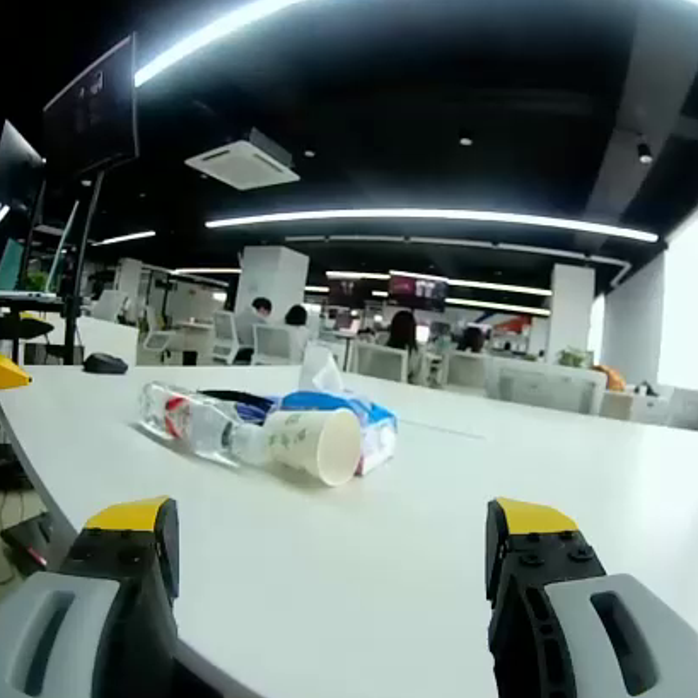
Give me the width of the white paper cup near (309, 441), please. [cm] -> 6.0 cm
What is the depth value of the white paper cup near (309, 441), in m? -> 0.326 m
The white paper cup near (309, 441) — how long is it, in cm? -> 9.1 cm
